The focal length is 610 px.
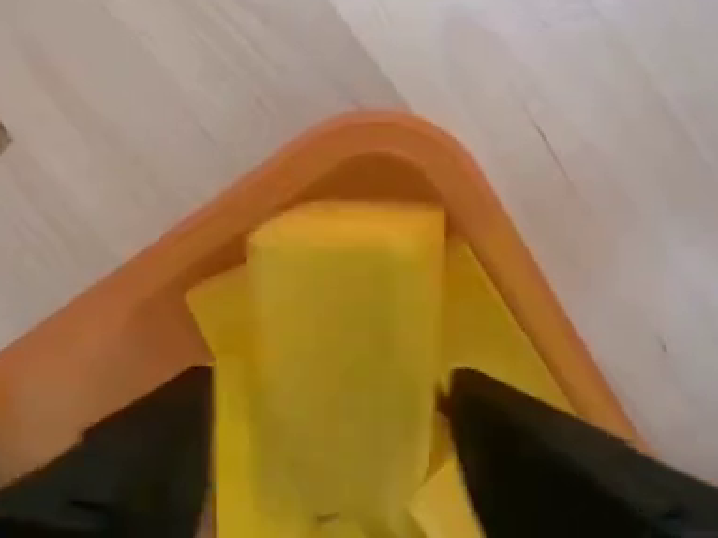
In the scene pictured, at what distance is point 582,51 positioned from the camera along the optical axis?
0.510 feet

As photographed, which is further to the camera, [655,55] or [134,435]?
[655,55]

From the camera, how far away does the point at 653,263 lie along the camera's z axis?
0.17 meters

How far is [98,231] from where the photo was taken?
176 millimetres

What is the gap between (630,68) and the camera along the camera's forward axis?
0.16 m

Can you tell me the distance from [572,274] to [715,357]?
0.04m

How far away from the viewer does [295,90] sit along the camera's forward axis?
0.16 m

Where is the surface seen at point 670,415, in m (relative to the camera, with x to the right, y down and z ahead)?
(0.084, 0.040, 0.176)

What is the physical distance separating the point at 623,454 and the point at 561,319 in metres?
0.10

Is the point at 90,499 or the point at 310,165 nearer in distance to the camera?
the point at 90,499

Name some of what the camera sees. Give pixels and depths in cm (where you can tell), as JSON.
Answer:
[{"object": "orange tray", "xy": [132, 338], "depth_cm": 17.9}, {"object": "yellow block", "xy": [327, 355]}]

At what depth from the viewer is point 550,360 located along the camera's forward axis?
17.1 centimetres

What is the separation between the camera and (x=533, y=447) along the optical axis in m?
0.08

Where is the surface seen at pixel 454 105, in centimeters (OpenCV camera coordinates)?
(2.4, -4.2, 16.0)

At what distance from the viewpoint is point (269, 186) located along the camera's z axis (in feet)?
0.55

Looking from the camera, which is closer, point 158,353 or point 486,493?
point 486,493

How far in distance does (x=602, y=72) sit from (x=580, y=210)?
3.4 cm
